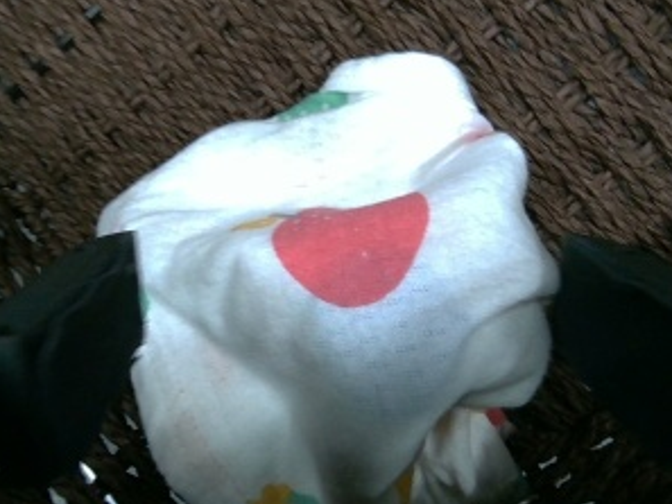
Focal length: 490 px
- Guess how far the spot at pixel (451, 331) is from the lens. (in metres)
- 0.082 m
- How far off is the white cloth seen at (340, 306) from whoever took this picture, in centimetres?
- 8.1 cm
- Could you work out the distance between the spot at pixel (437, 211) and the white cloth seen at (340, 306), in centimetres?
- 2.5 cm
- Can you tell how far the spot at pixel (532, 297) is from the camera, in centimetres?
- 8.8 cm
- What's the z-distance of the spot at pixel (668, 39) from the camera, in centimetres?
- 13.3 cm
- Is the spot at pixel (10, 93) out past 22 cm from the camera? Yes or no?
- no
